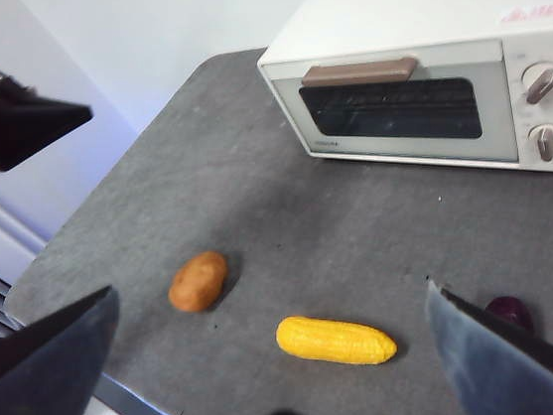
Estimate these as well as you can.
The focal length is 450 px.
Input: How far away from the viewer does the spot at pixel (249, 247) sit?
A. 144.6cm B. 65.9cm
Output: B. 65.9cm
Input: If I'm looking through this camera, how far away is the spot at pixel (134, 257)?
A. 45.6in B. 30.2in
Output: B. 30.2in
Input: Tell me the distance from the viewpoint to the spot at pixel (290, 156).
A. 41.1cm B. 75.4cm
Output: B. 75.4cm
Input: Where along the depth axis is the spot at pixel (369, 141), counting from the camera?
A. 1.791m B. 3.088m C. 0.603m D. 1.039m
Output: C. 0.603m
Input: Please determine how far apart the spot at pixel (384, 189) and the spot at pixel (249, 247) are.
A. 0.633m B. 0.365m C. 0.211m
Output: C. 0.211m
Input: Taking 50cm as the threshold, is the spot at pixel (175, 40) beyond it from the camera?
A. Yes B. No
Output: A. Yes
